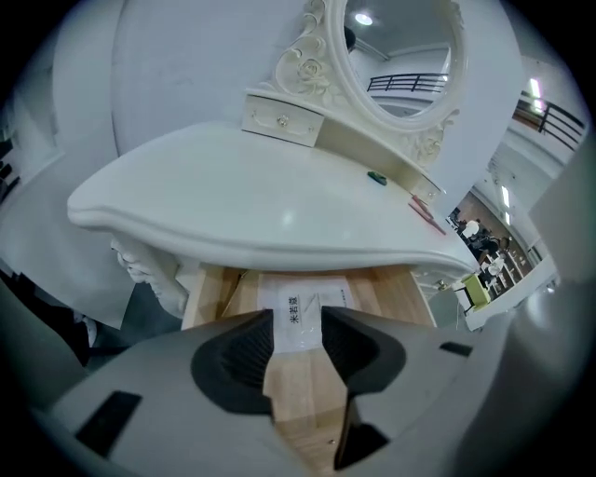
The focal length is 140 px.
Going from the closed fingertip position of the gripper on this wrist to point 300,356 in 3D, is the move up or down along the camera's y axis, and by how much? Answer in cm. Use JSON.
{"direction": "down", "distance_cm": 9.7}

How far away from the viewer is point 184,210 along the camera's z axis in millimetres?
79

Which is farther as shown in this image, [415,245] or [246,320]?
[415,245]

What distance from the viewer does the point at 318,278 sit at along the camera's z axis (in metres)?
0.233

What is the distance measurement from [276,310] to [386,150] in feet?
1.511

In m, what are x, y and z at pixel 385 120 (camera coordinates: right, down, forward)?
(0.278, -0.373, 0.316)

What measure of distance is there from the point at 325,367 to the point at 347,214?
19.6 cm

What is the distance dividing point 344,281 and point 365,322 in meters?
0.188

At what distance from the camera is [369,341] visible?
48 mm

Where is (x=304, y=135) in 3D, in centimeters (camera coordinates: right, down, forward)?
(1.9, -23.7, 27.5)

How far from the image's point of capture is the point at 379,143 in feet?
0.962

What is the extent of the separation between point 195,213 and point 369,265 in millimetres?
142

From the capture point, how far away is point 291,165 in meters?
0.180

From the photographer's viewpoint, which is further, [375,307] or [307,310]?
[375,307]

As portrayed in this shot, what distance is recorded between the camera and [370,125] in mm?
336

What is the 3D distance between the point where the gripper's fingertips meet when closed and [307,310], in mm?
99

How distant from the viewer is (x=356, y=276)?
0.266 m

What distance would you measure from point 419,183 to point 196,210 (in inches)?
23.96

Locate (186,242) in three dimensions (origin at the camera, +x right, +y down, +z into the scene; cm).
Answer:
(-6.4, 0.2, 7.1)

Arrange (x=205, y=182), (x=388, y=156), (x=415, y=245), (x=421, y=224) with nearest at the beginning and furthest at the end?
(x=205, y=182) → (x=415, y=245) → (x=421, y=224) → (x=388, y=156)

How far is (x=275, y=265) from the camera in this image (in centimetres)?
8.8

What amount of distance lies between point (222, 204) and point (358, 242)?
0.357ft

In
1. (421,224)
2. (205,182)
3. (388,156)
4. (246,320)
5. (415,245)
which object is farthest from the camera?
(388,156)

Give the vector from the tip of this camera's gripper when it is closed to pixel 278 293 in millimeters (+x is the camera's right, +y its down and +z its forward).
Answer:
(-33, 26, 88)

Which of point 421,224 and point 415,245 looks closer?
point 415,245

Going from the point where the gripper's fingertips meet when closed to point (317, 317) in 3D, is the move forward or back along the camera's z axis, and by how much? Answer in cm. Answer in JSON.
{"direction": "forward", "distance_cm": 8.0}

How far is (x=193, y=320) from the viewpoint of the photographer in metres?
0.085
